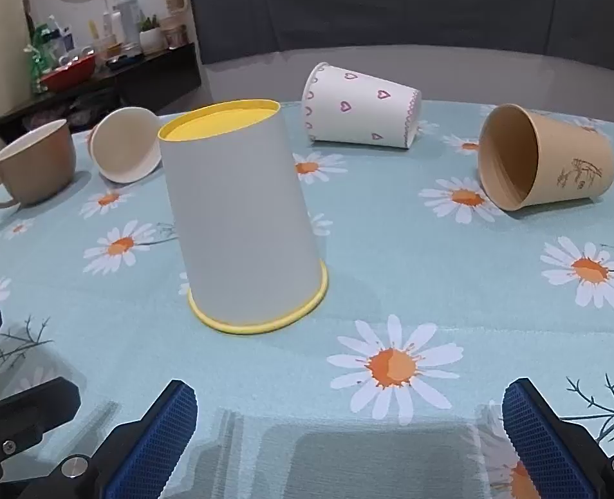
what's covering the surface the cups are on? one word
Tablecloth
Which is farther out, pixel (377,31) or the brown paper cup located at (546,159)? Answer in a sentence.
The farther one is pixel (377,31).
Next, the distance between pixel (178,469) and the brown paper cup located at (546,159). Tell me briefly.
Around 24.1cm.
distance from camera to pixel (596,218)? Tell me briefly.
Depth: 22.1cm.
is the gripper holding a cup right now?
No, it's empty.
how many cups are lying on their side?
Three cups are lying on their side.
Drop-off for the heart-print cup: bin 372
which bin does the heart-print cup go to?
The heart-print cup goes to bin 372.
